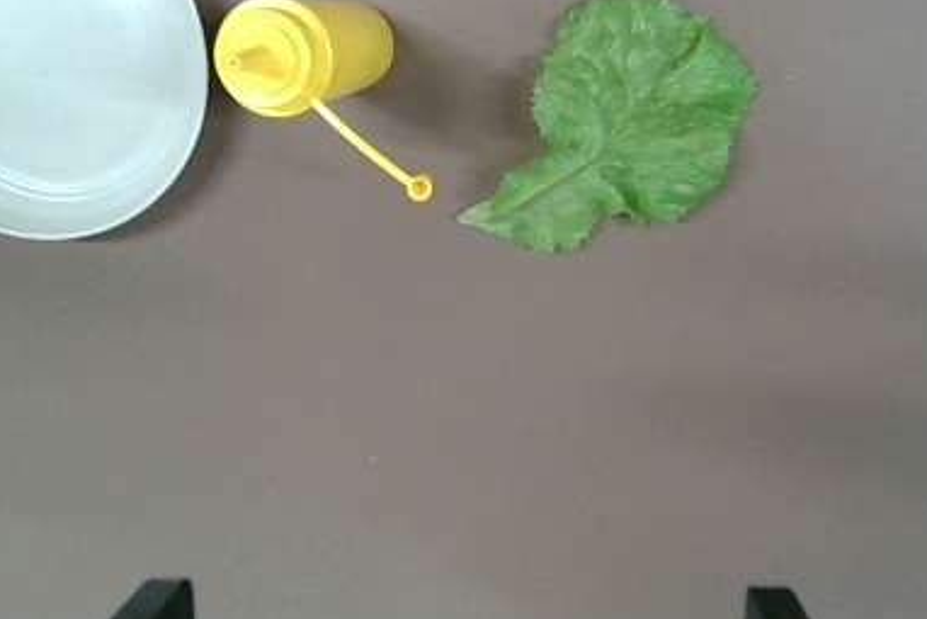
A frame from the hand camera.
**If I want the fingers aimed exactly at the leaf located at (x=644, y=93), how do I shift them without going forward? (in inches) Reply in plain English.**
To point right at the leaf located at (x=644, y=93), I need to shift 2.7 inches to the right and 4.4 inches up.

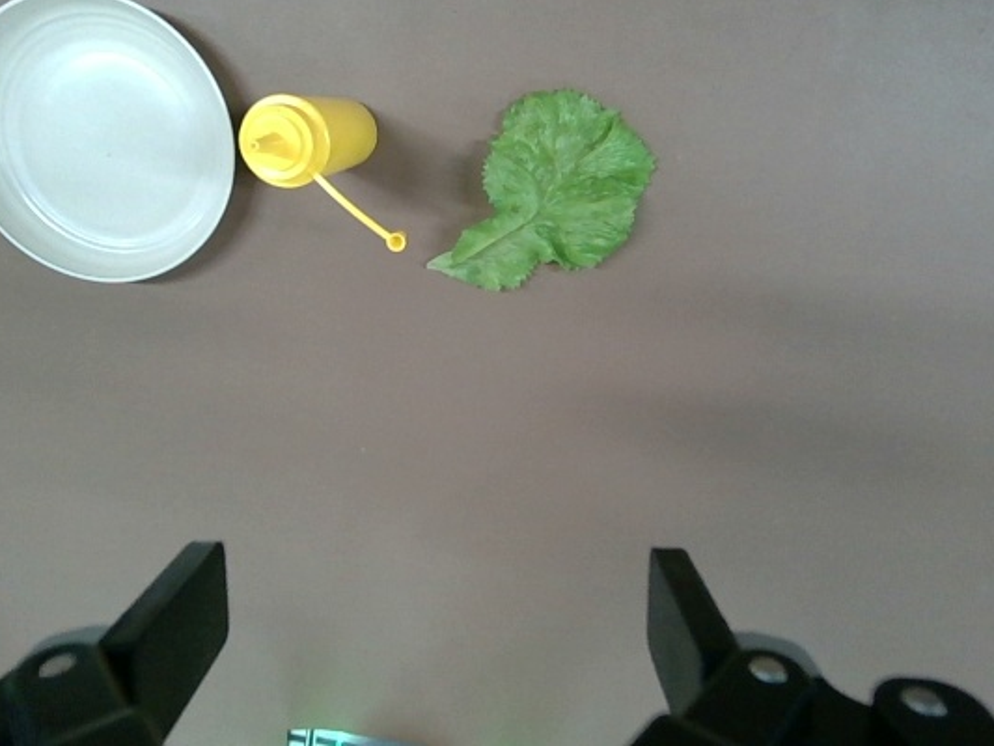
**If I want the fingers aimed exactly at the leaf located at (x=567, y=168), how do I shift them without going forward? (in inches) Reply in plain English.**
To point right at the leaf located at (x=567, y=168), I need to shift 2.6 inches to the right and 4.4 inches up.

